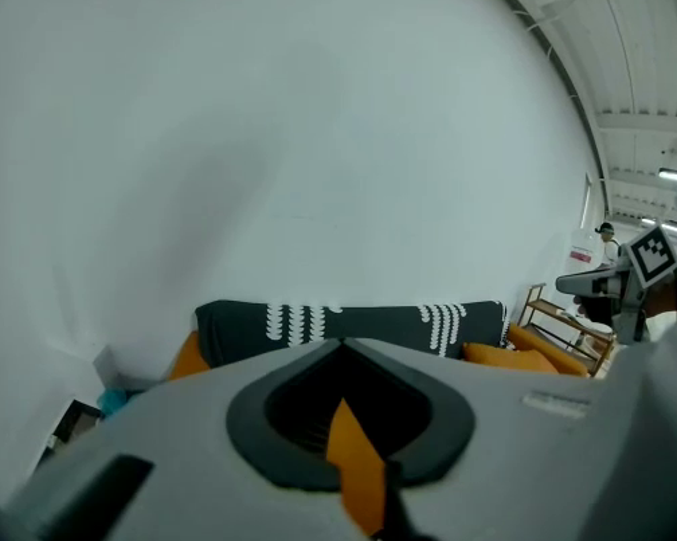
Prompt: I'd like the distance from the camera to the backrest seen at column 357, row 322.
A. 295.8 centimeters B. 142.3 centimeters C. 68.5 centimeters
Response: C.

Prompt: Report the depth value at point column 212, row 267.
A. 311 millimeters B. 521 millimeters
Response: B.

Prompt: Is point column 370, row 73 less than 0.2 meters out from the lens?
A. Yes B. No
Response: B.

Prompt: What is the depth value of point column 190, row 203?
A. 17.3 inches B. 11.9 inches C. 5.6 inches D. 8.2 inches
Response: A.

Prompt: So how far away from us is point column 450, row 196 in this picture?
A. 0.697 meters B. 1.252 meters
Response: A.

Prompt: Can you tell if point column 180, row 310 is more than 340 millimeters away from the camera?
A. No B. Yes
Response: B.

